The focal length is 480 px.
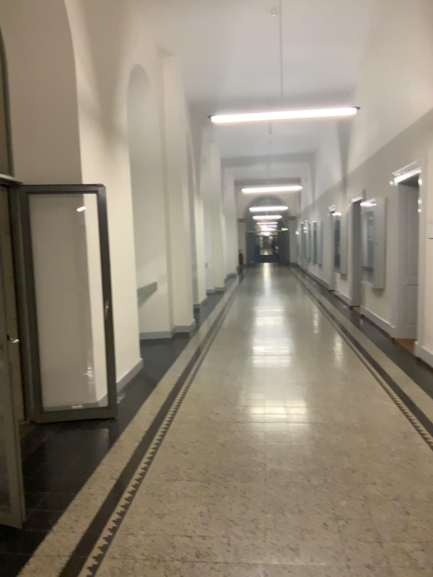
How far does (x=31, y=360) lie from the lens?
14.3ft

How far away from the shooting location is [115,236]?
4996 mm

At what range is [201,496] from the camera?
2955 millimetres

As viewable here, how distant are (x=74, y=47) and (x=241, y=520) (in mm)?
4122

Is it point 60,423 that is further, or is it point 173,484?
point 60,423

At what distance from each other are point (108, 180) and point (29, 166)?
2.75ft

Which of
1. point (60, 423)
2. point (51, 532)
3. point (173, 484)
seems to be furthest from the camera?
point (60, 423)

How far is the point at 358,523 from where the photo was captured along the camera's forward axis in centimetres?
262

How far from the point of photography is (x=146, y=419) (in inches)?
164

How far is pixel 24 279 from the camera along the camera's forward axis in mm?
4223

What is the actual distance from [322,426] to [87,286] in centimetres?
239

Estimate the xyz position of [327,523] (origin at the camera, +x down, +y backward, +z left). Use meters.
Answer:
(1.33, -2.63, -0.61)

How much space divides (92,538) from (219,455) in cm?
116

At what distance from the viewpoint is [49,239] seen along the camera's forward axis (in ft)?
14.2

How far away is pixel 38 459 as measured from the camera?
3.50 metres

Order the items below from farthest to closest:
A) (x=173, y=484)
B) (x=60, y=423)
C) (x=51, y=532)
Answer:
1. (x=60, y=423)
2. (x=173, y=484)
3. (x=51, y=532)

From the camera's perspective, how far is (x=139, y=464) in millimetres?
3404

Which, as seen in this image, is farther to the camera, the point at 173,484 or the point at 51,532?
the point at 173,484

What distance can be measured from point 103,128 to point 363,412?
143 inches

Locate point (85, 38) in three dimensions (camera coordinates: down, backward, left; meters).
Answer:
(-2.28, -4.47, 1.21)

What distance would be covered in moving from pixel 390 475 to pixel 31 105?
4082mm

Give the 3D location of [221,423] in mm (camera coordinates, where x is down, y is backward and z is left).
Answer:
(1211, -4094, -47)
